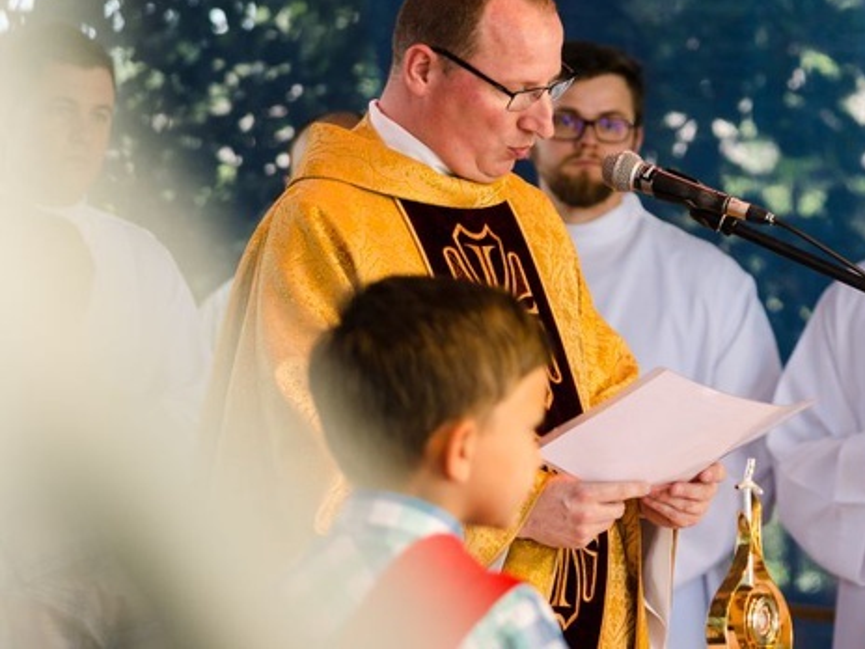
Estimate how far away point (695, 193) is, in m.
5.320
